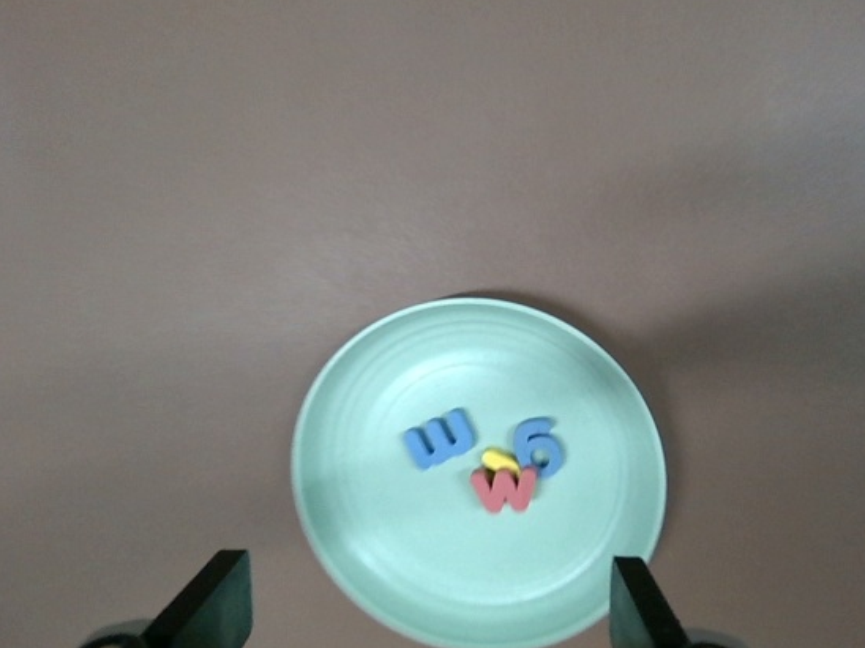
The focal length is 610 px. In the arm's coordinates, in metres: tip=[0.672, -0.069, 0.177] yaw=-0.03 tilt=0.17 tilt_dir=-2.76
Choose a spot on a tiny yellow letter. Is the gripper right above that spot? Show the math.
Tiny yellow letter: pixel (499, 459)
Where the gripper would land: (501, 418)
Error right in the image: about 0.000 m
Error up in the image: about -0.022 m
Image right, in the arm's axes = (cos(yaw), sin(yaw)) = (cos(-0.03), sin(-0.03)) = (1.000, -0.030)
Image up, in the arm's axes = (-sin(yaw), cos(yaw)) = (0.030, 1.000)
Move = error right * image right + error up * image up = 0.000 * (1.000, -0.030) + (-0.022) * (0.030, 1.000) = (-0.001, -0.022) m
Target = tip + move = (0.672, -0.069) + (-0.001, -0.022) = (0.671, -0.091) m
Length of the move = sqrt((-0.001)^2 + (-0.022)^2) = 0.022 m
Lined up (within 0.02 m)? 0.022 >= 0.02, so no
